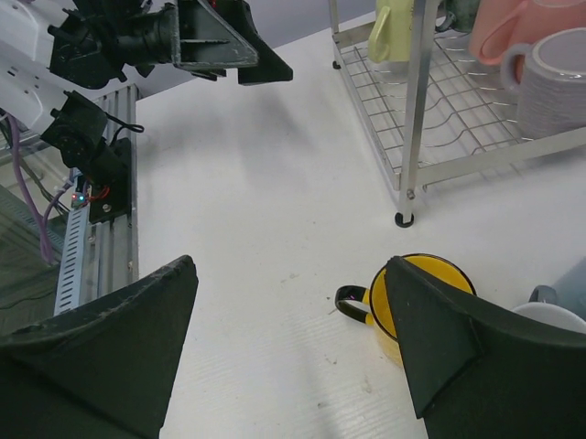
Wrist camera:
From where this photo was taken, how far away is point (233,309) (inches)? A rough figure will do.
17 in
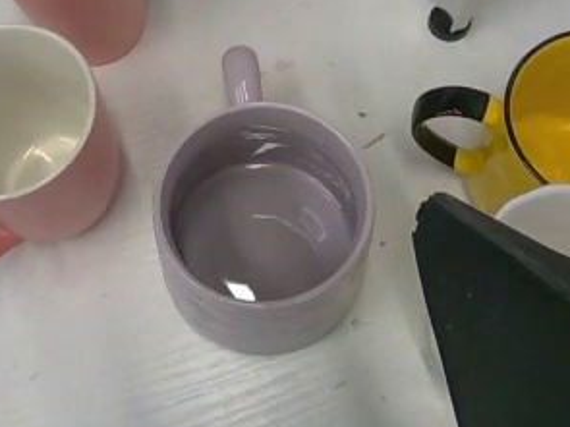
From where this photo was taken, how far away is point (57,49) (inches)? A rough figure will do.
12 in
